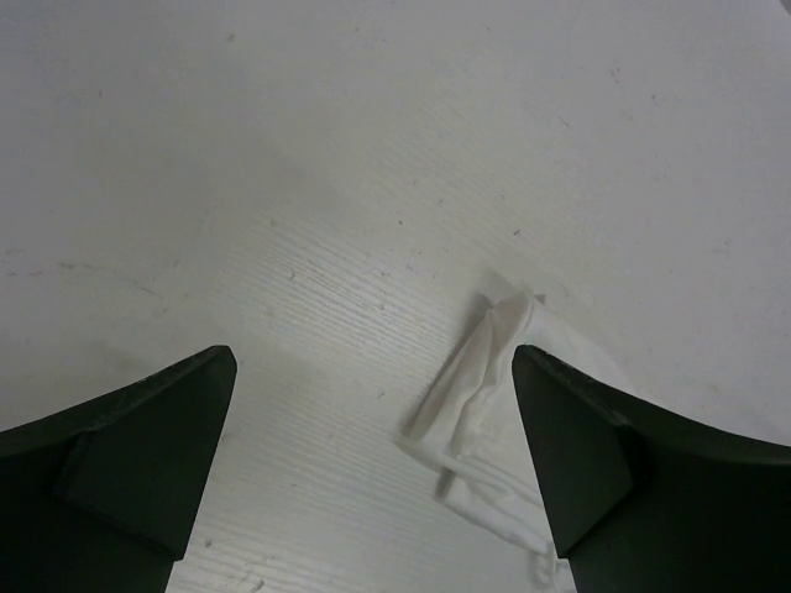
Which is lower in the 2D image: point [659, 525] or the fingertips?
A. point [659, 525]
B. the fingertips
A
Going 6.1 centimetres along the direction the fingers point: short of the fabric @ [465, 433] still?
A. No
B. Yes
A
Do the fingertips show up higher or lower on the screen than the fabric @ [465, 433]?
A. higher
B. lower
A
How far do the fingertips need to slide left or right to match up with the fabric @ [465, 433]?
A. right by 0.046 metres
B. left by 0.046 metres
A
